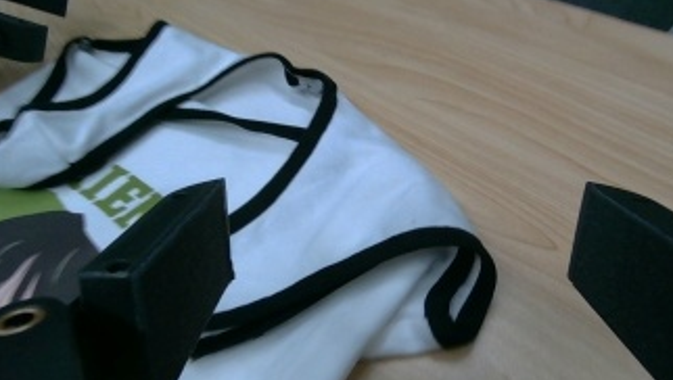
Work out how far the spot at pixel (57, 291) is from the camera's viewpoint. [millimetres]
The depth is 203 mm.

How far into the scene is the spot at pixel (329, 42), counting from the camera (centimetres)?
It's about 31 cm away.

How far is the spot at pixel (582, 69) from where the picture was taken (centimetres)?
About 26 cm.

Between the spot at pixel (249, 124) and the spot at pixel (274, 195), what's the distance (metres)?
That's roughly 0.06 m.

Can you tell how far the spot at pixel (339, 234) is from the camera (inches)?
Close to 7 in.

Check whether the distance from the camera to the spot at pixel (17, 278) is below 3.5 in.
no

